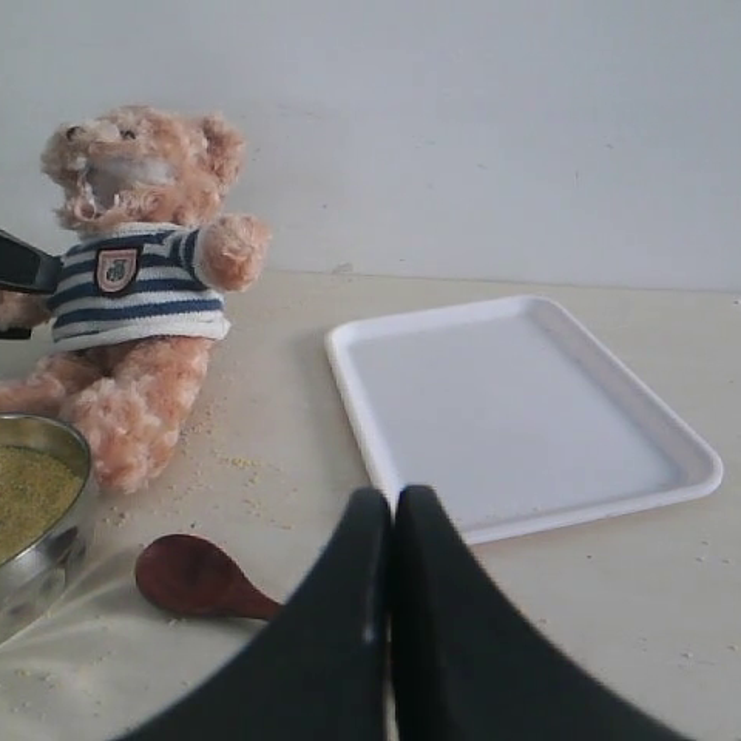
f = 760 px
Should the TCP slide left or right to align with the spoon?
Pretty sure it's left.
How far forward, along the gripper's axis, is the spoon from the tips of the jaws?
Approximately 21 cm.
